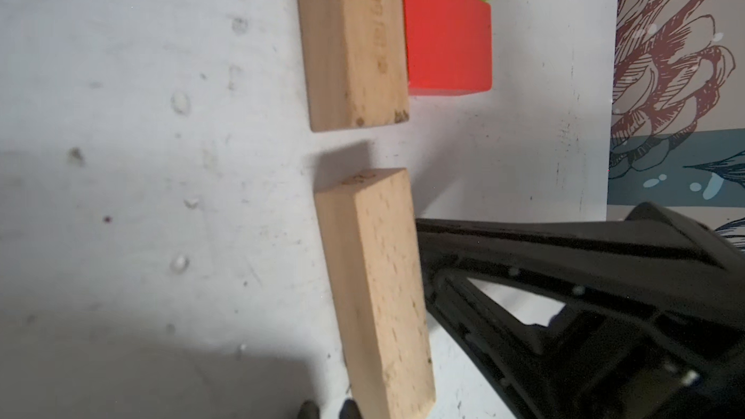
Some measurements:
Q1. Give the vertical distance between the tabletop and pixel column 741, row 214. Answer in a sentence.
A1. Relative to the tabletop, the height of pixel column 741, row 214 is 120 mm.

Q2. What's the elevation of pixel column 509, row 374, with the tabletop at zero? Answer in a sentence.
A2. Relative to the tabletop, the height of pixel column 509, row 374 is 36 mm.

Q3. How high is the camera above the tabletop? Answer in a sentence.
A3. The camera is 69 mm above the tabletop.

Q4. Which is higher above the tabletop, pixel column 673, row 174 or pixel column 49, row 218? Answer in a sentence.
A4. The one that's higher is pixel column 673, row 174.

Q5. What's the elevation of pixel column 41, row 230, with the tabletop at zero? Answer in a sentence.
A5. Relative to the tabletop, the height of pixel column 41, row 230 is 0 mm.

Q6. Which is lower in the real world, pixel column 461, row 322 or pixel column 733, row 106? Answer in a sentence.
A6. The one that's lower is pixel column 461, row 322.

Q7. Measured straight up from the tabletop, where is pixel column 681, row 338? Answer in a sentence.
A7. Measured up from the tabletop, pixel column 681, row 338 is at 71 mm.

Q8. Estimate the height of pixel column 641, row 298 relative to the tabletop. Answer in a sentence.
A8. Pixel column 641, row 298 is 64 mm above the tabletop.

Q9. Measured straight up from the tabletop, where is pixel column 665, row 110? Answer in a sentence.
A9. Pixel column 665, row 110 is 49 mm above the tabletop.

